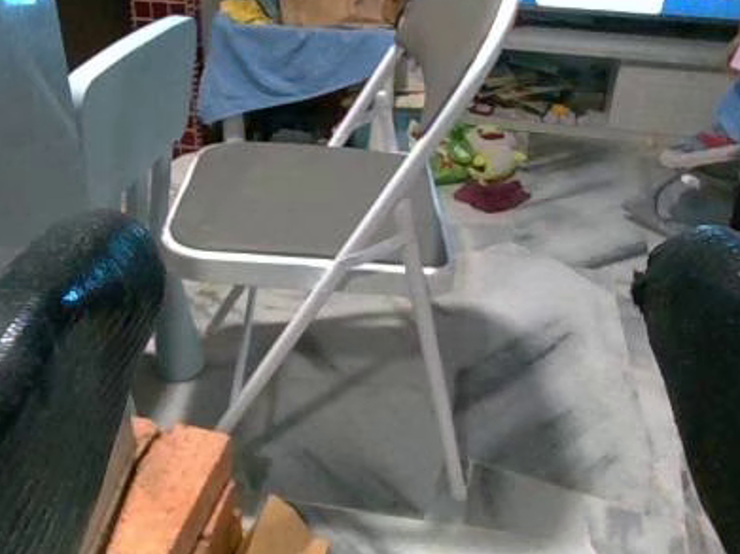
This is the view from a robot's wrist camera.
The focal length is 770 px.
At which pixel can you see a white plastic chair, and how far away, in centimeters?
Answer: (135, 97), 93 cm
